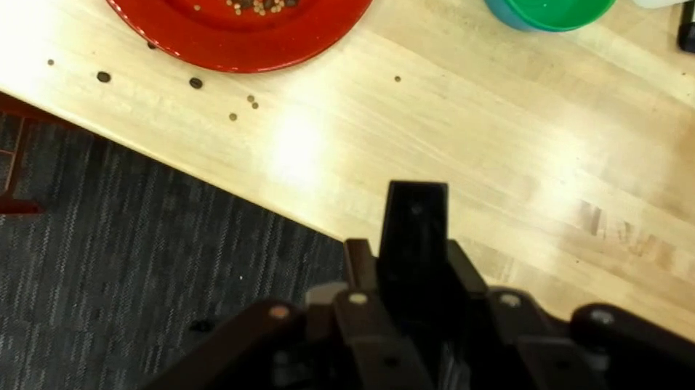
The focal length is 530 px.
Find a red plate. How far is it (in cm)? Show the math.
Pixel: (248, 43)
Endpoints: (118, 13), (362, 13)
Span in the image = 362 - 118 = 244 px
Physical span ~ 19.9 cm
Distance from the camera = focal length * physical span / span in the image = 530 * 19.9 / 244 = 43.2 cm
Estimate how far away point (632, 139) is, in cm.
51.9
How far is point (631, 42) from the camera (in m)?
0.511
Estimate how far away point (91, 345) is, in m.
1.470
